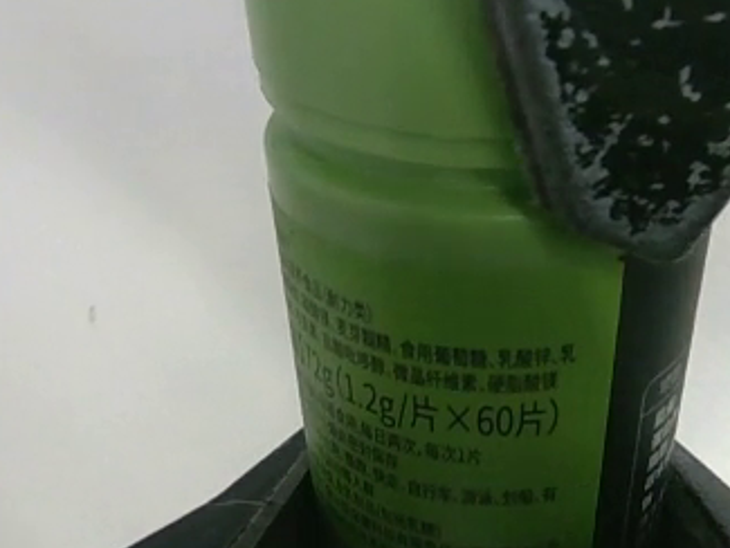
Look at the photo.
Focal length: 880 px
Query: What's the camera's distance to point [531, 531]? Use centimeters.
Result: Approximately 9.4cm.
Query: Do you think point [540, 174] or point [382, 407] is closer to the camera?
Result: Pretty sure it's point [540, 174].
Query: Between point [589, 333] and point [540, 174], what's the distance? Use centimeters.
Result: It's about 2.0cm.
